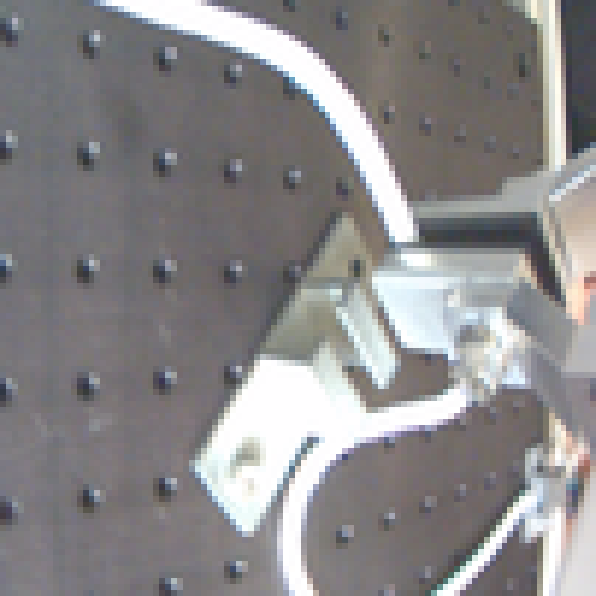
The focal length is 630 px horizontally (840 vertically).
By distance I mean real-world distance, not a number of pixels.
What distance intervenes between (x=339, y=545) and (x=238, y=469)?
5.8 cm

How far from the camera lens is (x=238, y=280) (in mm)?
201

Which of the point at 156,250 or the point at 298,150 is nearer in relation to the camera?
the point at 156,250

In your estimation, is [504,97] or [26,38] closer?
[26,38]

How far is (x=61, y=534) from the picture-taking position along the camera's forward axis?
0.163m

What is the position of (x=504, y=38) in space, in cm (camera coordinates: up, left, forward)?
(10.0, -10.8, 30.4)

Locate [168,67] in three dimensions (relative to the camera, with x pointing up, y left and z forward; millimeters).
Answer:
(52, 39, 183)

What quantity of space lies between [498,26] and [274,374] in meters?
0.193

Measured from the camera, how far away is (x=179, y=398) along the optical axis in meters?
0.187

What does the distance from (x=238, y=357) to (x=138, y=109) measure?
0.067 meters

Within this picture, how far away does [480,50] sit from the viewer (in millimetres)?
290

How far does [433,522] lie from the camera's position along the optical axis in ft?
0.871

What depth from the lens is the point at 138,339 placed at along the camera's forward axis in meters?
0.178

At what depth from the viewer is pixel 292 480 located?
0.215 m

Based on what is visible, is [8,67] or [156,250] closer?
[8,67]

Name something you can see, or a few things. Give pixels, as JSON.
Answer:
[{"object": "cable", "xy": [262, 32]}]

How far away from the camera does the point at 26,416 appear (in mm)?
157

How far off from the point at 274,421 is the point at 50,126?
99mm
